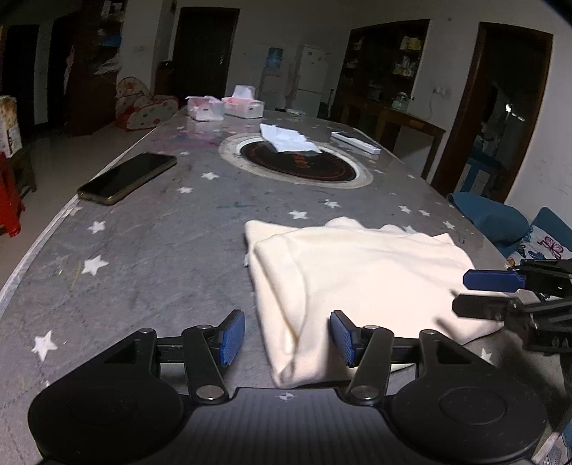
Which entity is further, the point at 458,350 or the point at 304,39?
the point at 304,39

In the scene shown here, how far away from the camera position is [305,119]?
93.2 centimetres

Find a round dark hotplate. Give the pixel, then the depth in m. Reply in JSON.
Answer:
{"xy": [296, 165], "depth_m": 0.485}

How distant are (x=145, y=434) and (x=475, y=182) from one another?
11.613 feet

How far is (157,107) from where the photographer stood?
2.678m

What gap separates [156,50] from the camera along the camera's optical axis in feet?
8.984

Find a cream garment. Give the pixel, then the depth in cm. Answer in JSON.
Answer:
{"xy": [357, 275], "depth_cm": 21.2}

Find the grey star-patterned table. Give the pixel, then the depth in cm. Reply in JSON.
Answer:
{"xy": [161, 250], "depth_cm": 22.5}

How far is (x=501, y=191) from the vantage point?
1518 millimetres

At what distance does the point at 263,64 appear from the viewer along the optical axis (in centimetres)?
380.3

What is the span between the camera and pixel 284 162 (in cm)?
48.2

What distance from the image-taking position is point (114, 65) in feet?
8.129

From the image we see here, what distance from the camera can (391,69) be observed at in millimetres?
2800

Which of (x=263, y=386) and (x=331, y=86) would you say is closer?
(x=263, y=386)

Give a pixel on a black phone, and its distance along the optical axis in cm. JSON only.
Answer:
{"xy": [127, 176], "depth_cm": 30.8}

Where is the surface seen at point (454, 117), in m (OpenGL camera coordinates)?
(1.572, 1.262, -1.896)

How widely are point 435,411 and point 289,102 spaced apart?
4.832 m

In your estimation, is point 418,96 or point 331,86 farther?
point 331,86

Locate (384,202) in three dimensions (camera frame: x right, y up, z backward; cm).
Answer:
(16.0, 8.2, -41.5)

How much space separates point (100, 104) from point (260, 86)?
2.724 metres

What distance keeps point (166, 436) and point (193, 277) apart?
177 millimetres

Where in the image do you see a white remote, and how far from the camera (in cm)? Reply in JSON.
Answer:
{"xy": [355, 142], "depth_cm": 70.0}

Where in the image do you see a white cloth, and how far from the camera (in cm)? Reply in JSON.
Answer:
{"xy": [286, 137], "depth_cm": 60.5}
